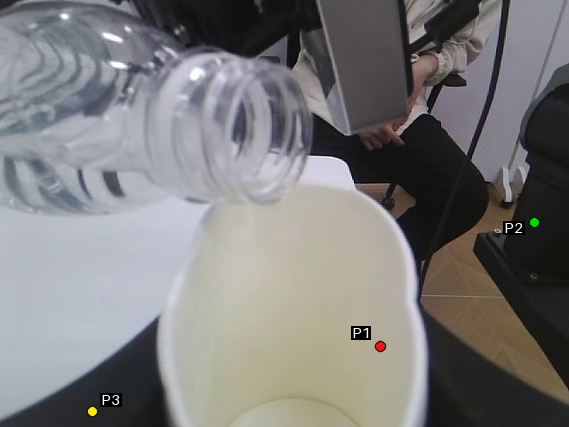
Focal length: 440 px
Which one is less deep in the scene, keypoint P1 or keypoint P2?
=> keypoint P1
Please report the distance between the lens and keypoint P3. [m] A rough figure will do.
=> 0.06 metres
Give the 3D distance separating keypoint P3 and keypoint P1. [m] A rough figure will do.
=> 0.07 metres
